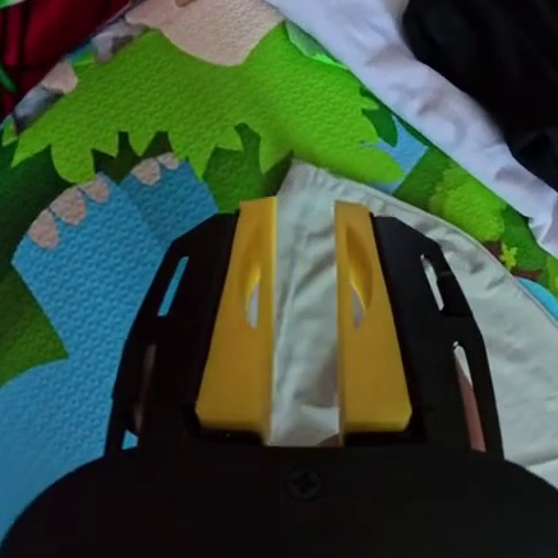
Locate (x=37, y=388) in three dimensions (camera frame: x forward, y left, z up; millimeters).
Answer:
(236, 181, -89)

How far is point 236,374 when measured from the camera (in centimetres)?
7.2

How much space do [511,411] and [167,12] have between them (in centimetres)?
48.9

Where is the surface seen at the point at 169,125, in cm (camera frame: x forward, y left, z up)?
(25.7, 8.8, 11.6)

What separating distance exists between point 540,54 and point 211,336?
37.6 centimetres

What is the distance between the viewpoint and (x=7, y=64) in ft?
0.599

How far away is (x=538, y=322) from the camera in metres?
0.292

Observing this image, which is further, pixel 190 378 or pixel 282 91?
pixel 282 91

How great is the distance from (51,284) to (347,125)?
10.55 inches

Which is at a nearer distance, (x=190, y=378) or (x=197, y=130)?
(x=190, y=378)

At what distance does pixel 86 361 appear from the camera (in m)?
0.243

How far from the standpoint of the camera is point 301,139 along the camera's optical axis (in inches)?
10.72

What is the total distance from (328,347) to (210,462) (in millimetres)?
219

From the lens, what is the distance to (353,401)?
67mm

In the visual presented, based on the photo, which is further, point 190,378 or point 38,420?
point 38,420

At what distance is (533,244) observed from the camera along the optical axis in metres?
0.299

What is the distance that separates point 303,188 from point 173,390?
0.221 m

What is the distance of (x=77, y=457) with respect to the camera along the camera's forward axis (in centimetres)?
23.8

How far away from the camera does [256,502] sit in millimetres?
50

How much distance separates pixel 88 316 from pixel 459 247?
0.975 feet

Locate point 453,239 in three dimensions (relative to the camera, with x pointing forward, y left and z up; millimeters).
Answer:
(280, -148, 30)
